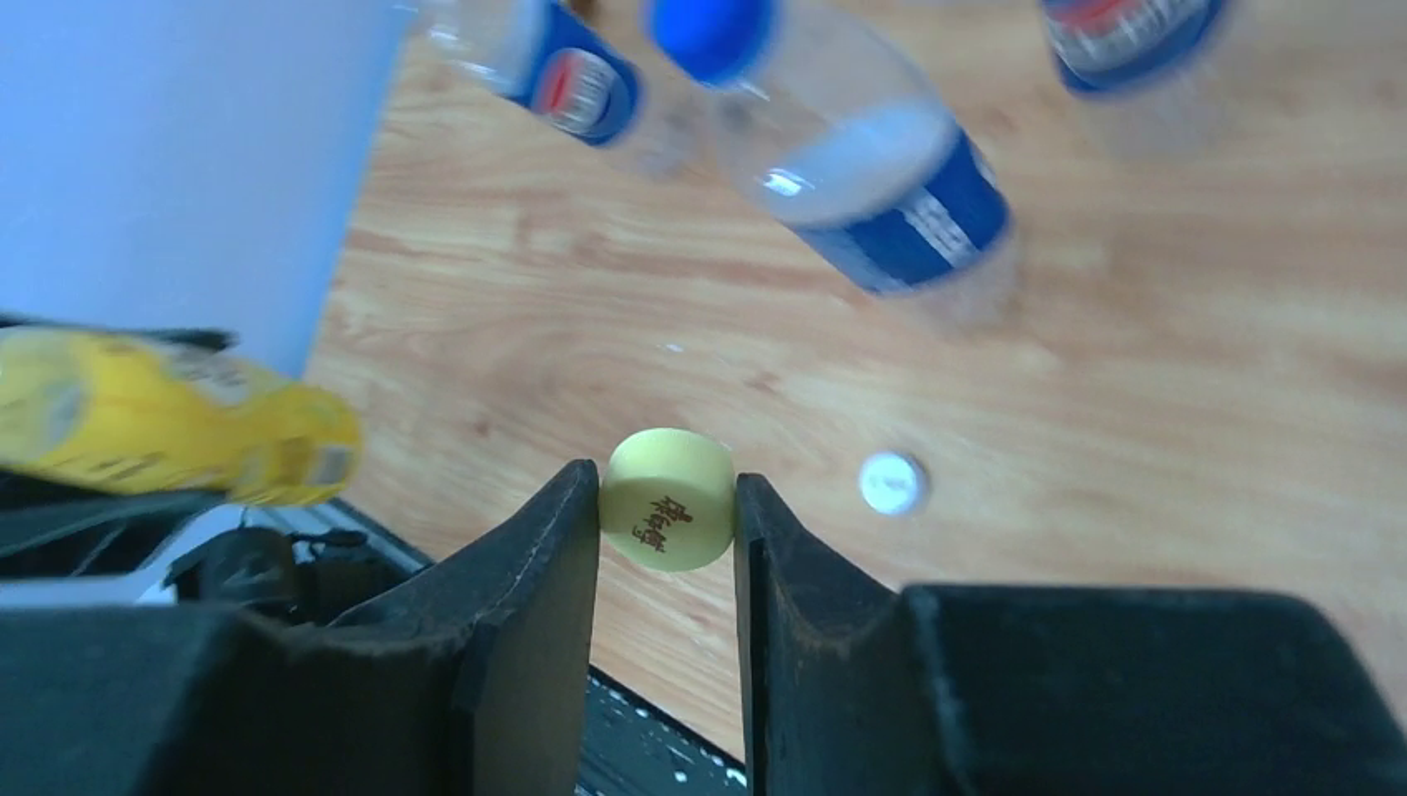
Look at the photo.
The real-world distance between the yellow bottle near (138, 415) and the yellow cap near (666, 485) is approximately 9.7 in.
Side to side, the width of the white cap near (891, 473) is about 1.3 in.
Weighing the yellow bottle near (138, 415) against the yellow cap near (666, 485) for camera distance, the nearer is the yellow cap.
